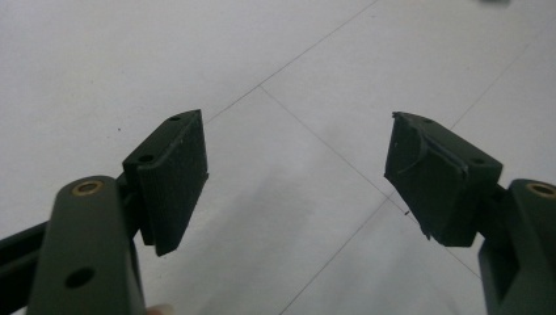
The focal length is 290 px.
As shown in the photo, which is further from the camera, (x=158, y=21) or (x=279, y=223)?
(x=158, y=21)

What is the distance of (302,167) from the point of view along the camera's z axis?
14.1 cm

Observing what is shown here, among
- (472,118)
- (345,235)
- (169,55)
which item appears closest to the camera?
(345,235)

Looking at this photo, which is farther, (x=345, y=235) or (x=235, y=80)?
(x=235, y=80)

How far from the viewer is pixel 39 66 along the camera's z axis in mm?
172

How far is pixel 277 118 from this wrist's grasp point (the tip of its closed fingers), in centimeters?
4.9

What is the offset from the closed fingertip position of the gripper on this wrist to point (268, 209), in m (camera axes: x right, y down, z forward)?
(-0.009, 0.028, 0.024)

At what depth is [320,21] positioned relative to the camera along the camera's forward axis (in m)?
0.187

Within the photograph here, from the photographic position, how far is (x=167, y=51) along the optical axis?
177 millimetres

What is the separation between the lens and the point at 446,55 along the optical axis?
17.3 centimetres

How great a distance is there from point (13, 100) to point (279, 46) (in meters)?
0.156

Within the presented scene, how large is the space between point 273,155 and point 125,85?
98 millimetres

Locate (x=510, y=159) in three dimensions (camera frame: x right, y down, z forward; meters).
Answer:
(0.118, 0.001, 0.143)

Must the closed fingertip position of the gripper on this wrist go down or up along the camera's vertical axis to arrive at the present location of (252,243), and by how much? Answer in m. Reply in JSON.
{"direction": "down", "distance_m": 0.042}

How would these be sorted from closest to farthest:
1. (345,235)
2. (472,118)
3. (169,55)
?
(345,235)
(472,118)
(169,55)

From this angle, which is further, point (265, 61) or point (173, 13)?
point (173, 13)

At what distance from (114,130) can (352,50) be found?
14.4cm

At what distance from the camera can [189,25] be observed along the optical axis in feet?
0.614

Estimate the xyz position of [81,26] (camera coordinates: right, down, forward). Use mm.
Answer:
(-130, -87, 187)

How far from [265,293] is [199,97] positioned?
0.107 metres

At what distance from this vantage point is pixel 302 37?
18.1 centimetres

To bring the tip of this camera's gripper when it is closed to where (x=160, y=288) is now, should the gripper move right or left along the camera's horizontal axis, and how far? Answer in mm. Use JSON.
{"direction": "left", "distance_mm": 53}

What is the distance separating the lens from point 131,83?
0.165 meters

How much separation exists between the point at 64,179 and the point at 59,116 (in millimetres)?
41

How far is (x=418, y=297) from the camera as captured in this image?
11.6cm

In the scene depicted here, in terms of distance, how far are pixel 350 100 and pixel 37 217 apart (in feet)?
0.542

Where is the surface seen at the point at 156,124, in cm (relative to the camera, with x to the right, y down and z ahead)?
(-6.5, -1.8, 15.3)
